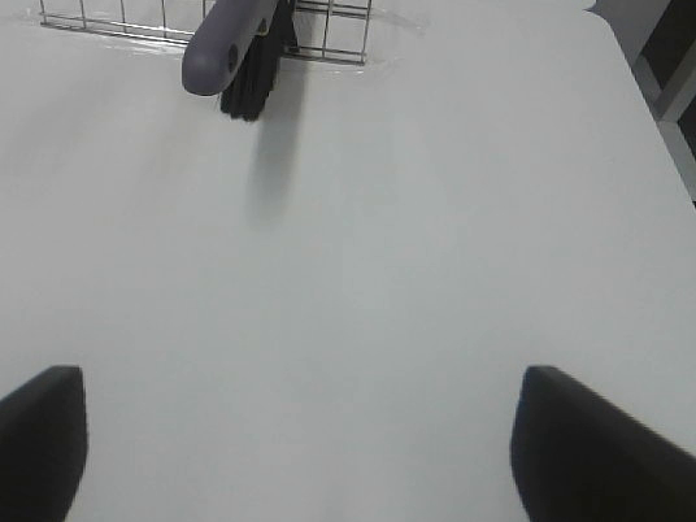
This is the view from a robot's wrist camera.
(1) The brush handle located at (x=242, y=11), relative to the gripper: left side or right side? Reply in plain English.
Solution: From the hand's current position, the brush handle located at (x=242, y=11) is to the left.
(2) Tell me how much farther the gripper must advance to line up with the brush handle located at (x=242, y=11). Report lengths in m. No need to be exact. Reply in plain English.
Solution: Ignoring sideways offset, the brush handle located at (x=242, y=11) is ahead of the fingertips along the tool axis by 0.33 metres.
